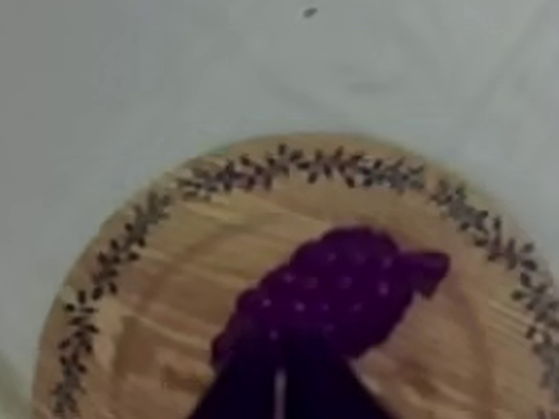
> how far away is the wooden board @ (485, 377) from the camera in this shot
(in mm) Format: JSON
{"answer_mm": 452}
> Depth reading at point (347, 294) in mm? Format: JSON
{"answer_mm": 468}
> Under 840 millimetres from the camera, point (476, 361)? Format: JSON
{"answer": true}
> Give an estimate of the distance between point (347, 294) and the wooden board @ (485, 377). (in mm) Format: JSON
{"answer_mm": 98}
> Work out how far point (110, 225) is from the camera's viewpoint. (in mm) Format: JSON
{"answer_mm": 539}
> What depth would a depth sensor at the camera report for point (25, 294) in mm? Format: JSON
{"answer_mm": 538}
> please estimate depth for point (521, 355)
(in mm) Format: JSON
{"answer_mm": 449}
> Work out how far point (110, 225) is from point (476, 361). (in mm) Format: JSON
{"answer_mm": 263}
